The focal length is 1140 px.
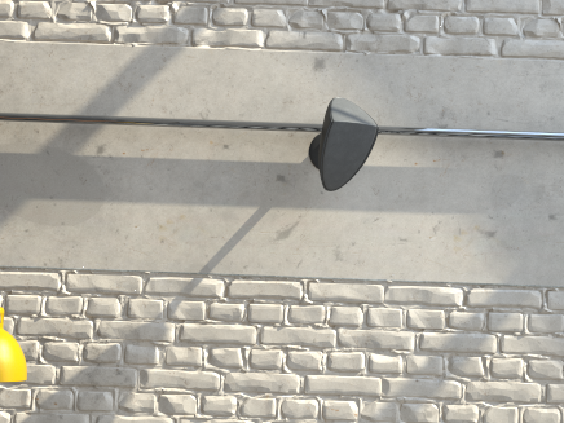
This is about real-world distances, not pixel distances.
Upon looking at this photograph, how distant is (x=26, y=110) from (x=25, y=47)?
0.22m

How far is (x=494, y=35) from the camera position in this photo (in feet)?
12.8

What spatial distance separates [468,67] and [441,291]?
774 millimetres

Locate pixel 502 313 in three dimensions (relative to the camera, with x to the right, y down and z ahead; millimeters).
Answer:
(742, 344, 3832)

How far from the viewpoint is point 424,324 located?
3.85 m

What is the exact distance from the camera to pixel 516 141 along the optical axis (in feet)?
12.7

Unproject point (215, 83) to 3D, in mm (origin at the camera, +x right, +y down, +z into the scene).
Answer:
(-229, -443, 3957)

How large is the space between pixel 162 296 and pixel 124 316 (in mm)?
140

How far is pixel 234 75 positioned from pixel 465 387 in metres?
1.32

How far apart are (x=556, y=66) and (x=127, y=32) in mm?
1493

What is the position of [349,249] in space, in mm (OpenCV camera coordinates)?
(231, 126, 3882)

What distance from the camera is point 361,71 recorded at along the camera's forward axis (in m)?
3.93

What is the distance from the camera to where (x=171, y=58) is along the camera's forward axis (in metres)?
3.97

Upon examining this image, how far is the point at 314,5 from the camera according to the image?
3.96m

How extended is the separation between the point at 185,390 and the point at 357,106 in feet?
3.63

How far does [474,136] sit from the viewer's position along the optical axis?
12.6 feet

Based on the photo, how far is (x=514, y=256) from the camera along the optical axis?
3842mm

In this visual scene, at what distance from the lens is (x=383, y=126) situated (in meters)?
3.86
